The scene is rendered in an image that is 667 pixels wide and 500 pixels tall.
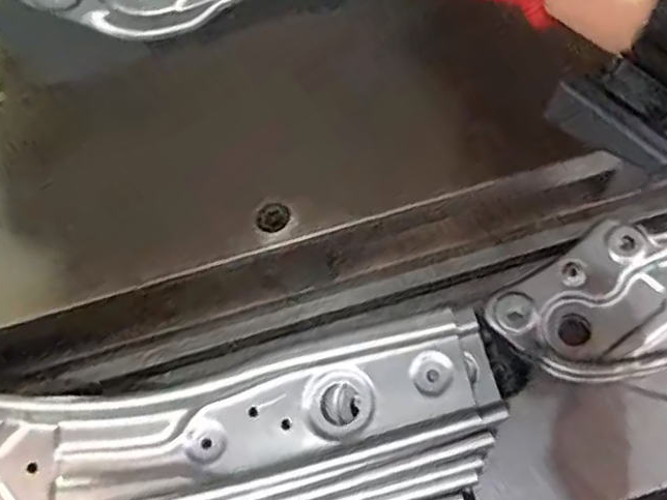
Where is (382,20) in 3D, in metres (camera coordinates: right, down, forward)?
(0.037, -0.164, 0.489)

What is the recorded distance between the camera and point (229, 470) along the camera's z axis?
16.94 inches

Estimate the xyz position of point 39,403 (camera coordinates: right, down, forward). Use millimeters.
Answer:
(-176, 93, 451)

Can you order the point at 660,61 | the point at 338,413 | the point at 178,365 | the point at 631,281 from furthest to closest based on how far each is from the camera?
the point at 178,365, the point at 631,281, the point at 338,413, the point at 660,61

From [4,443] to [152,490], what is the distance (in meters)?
0.099

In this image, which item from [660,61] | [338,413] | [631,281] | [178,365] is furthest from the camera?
[178,365]

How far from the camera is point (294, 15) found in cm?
49.4

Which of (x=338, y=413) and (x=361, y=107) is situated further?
(x=361, y=107)

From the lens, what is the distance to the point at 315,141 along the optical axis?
529 mm

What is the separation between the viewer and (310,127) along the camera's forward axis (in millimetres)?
526

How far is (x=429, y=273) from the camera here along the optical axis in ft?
1.762

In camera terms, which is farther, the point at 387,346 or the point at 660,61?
the point at 387,346

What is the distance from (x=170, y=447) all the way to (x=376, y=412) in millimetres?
125

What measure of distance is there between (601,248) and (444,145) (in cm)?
14.1

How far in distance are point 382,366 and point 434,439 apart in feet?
0.181

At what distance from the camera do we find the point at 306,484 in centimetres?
44.0

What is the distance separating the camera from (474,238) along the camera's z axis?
20.83 inches

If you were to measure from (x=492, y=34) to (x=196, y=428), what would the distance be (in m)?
0.327

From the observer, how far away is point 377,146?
1.730 feet

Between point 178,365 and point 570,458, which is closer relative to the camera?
point 570,458

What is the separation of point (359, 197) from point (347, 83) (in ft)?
0.285

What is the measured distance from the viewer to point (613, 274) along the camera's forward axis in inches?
19.46

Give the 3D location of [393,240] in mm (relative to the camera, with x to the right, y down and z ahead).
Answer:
(48, -8, 533)
